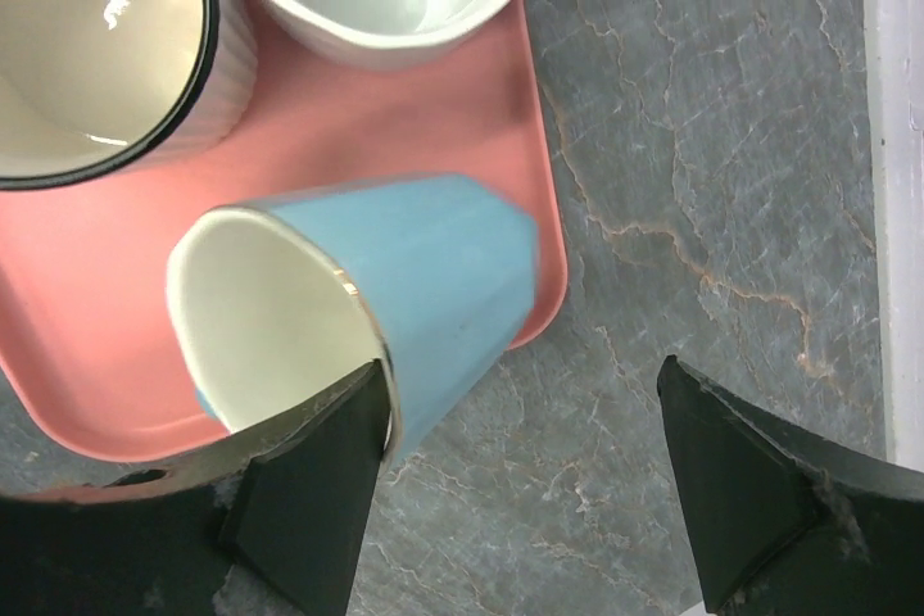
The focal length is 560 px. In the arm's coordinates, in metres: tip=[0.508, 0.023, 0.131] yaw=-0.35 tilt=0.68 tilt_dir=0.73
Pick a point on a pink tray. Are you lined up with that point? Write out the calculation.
Pink tray: pixel (343, 125)
Going straight down, the gripper lands at: (436, 274)
Error right in the image ≈ -0.034 m
Error up in the image ≈ 0.065 m
Image right, in the arm's axes = (cos(yaw), sin(yaw)) = (cos(-0.35), sin(-0.35)) = (0.939, -0.343)
Image up, in the arm's axes = (-sin(yaw), cos(yaw)) = (0.343, 0.939)
Move = error right × image right + error up × image up = -0.034 × (0.939, -0.343) + 0.065 × (0.343, 0.939) = (-0.010, 0.073) m
Target = tip + move = (0.508, 0.023) + (-0.010, 0.073) = (0.498, 0.096) m
Distance to move = √((-0.010)² + 0.073²) = 0.074 m
Lined up (within 0.02 m)? 0.074 ≥ 0.02, so no
